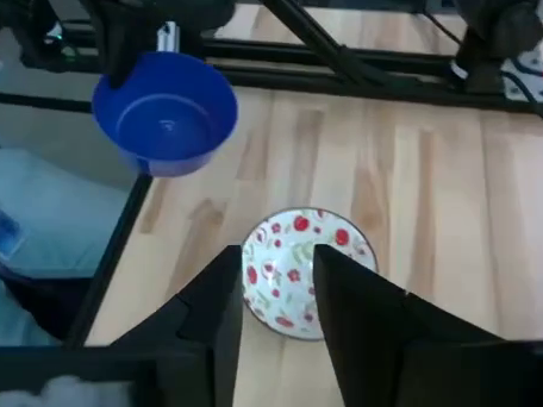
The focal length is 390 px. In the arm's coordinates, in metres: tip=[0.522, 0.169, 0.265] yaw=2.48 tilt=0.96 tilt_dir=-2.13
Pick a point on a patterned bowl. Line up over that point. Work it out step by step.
Patterned bowl: pixel (279, 244)
Going straight down, the gripper lands at: (305, 398)
Error right in the picture ≈ -0.015 m
Error up in the picture ≈ 0.130 m
Picture right, in the arm's axes = (cos(yaw), sin(yaw)) = (cos(2.48), sin(2.48)) = (-0.789, 0.614)
Picture up, in the arm's axes = (-sin(yaw), cos(yaw)) = (-0.614, -0.789)
Move = error right × picture right + error up × picture up = -0.015 × (-0.789, 0.614) + 0.130 × (-0.614, -0.789) = (-0.068, -0.112) m
Target = tip + move = (0.522, 0.169) + (-0.068, -0.112) = (0.454, 0.057) m
Length of the move = √((-0.068)² + (-0.112)²) = 0.131 m
Lined up already (within 0.02 m)? 0.131 ≥ 0.02, so no
